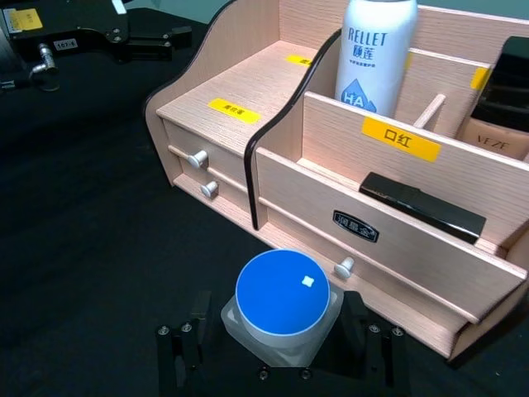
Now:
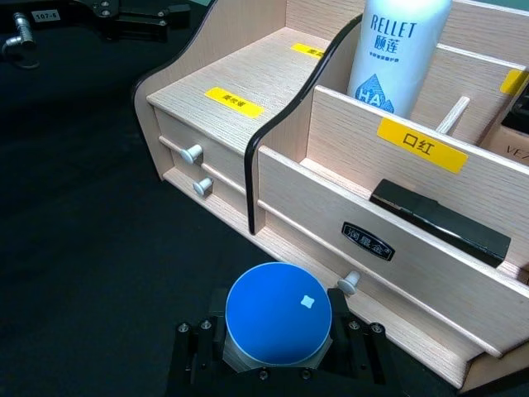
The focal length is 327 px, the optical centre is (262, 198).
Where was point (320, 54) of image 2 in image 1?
[310, 63]
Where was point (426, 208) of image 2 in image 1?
[408, 196]
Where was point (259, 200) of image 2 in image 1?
[259, 197]
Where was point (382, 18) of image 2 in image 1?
[357, 30]
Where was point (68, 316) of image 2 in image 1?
[93, 308]
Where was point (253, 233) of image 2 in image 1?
[256, 229]
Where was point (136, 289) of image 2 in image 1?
[153, 283]
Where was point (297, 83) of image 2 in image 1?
[291, 91]
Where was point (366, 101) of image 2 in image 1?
[351, 103]
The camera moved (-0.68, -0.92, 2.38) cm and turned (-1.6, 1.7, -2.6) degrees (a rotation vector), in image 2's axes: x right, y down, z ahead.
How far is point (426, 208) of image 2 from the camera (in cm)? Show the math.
In image 1: (408, 196)
Lens distortion: small
With the camera's turn undone = (408, 196) rotated by (1.6, -1.7, 2.6) degrees = (397, 193)
Shift in x = 397 - 426 = -29 px
Pixels from centre = 397 - 262 = 135 px
Depth = (focal length * move right - pixels from centre * move ahead) / shift = (327 * (-0.68) - 135 * 2.38) / (-29) = (-222.36 - 321.3) / (-29) = -543.66 / (-29) = 18.7 cm
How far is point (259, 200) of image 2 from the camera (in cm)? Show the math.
In image 1: (259, 197)
Lens distortion: small
With the camera's turn undone = (259, 197) rotated by (1.6, -1.7, 2.6) degrees = (250, 188)
Shift in y = 188 - 200 = -12 px
Pixels from centre = 188 - 198 = -10 px
Depth = (focal length * move down - pixels from centre * move ahead) / shift = (327 * (-0.92) - (-10) * 2.38) / (-12) = (-300.84 - (-23.8)) / (-12) = -277.04 / (-12) = 23.1 cm
